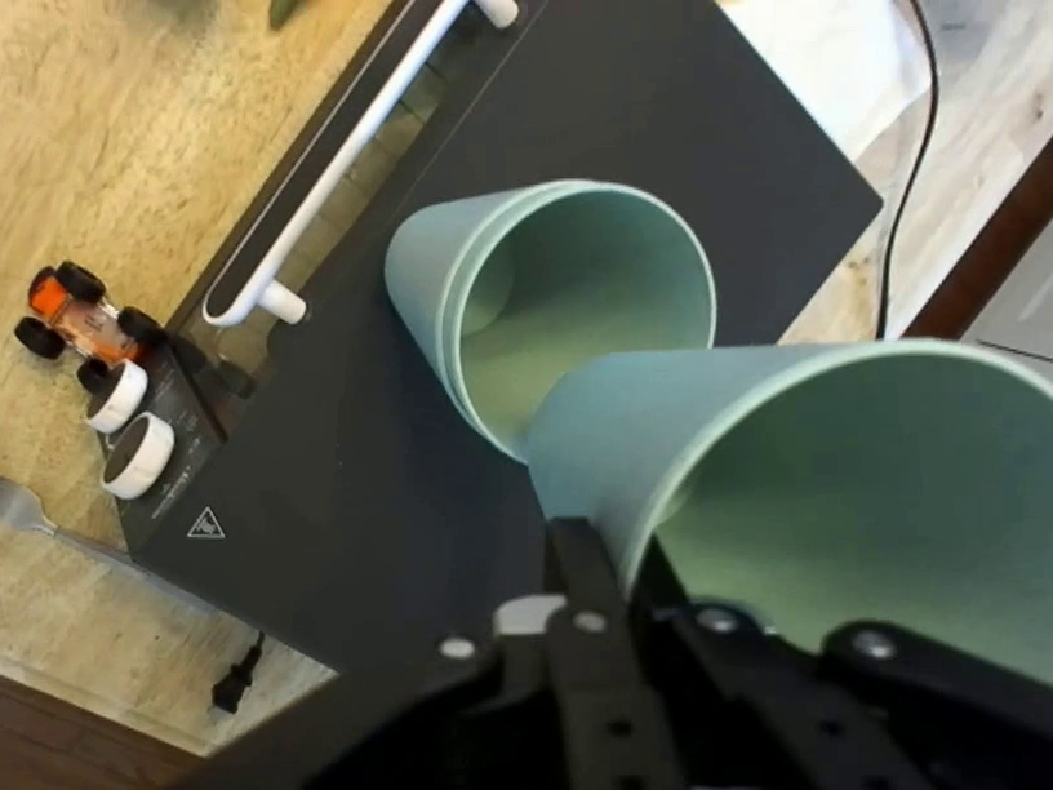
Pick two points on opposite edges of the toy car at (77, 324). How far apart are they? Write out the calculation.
Physical size: about 7.0 cm
Endpoints: (28, 288), (127, 361)
Apparent size = sqrt((127 - 28)^2 + (361 - 288)^2) = 123 px
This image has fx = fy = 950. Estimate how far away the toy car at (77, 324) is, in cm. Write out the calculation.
Distance from the camera = focal length * physical size / apparent size = 950 * 7.0 / 123 = 54.1 cm
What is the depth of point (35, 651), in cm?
63.9
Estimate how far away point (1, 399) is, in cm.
58.1
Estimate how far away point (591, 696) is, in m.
0.104
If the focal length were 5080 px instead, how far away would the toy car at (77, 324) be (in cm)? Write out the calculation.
Distance from the camera = focal length * physical size / apparent size = 5080 * 7.0 / 123 = 289.1 cm
